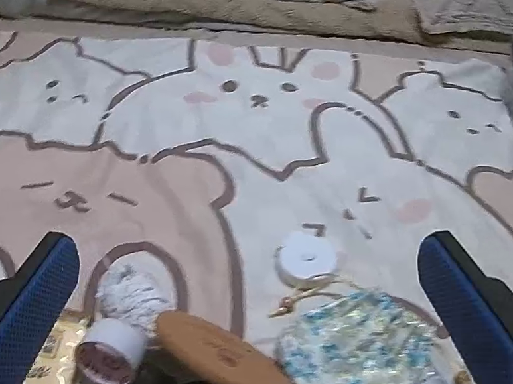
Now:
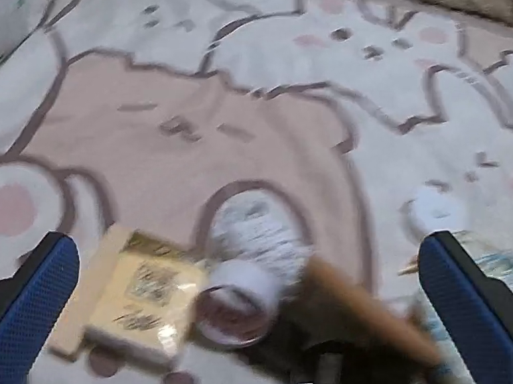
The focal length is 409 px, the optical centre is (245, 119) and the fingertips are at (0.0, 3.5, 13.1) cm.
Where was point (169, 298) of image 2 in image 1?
[57, 352]
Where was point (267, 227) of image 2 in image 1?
[134, 288]
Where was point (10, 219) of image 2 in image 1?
out of view
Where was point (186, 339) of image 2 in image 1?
out of view
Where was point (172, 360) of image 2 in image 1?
out of view
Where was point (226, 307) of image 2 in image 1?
[109, 357]
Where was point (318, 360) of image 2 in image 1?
out of view
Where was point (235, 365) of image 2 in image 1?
out of view
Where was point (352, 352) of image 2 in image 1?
out of view
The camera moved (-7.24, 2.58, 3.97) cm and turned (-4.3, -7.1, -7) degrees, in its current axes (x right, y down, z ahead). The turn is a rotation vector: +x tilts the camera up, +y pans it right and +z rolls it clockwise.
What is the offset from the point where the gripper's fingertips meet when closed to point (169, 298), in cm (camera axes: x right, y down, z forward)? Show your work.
Same point in image 1: (57, 352)
Lens distortion: too large to triangulate
Depth by eye ≈ 20.5 cm
Right of the camera ≈ -4.1 cm
Down from the camera ≈ 9.7 cm
From the fingertips = (right, down, depth) - fingertips = (-4.1, 9.7, 20.5) - (0.0, 3.5, 13.1) = (-4.1, 6.2, 7.4) cm
Between the fingers? no
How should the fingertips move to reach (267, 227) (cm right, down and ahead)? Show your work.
Same point in image 1: (134, 288)
Lens distortion: too large to triangulate
Depth by eye ≈ 24.5 cm
Right of the camera ≈ 1.4 cm
Down from the camera ≈ 6.6 cm
From the fingertips = (right, down, depth) - fingertips = (1.4, 6.6, 24.5) - (0.0, 3.5, 13.1) = (1.4, 3.1, 11.4) cm
Between the fingers? no
